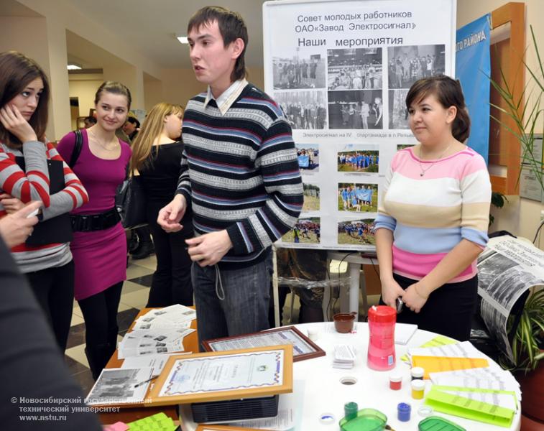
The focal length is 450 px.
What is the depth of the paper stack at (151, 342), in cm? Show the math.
Endpoints: (121, 341), (195, 332)
Real size ≈ 34.0 cm
Size in the image = sqrt((195 - 121)^2 + (341 - 332)^2) = 75 px
Distance = focal length * real size / size in the image = 450 * 34.0 / 75 = 204.0 cm
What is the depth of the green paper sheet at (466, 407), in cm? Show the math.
Endpoints: (425, 395), (516, 410)
Real size ≈ 20.3 cm
Size in the image = sqrt((516 - 425)^2 + (410 - 395)^2) = 92 px
Distance = focal length * real size / size in the image = 450 * 20.3 / 92 = 99.3 cm
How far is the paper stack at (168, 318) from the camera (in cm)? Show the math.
Endpoints: (137, 318), (196, 318)
Real size ≈ 30.4 cm
Size in the image = 196 - 137 = 59 px
Distance = focal length * real size / size in the image = 450 * 30.4 / 59 = 231.9 cm
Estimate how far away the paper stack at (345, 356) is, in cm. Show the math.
Endpoints: (344, 344), (344, 369)
Real size ≈ 6.6 cm
Size in the image = 369 - 344 = 25 px
Distance = focal length * real size / size in the image = 450 * 6.6 / 25 = 118.8 cm
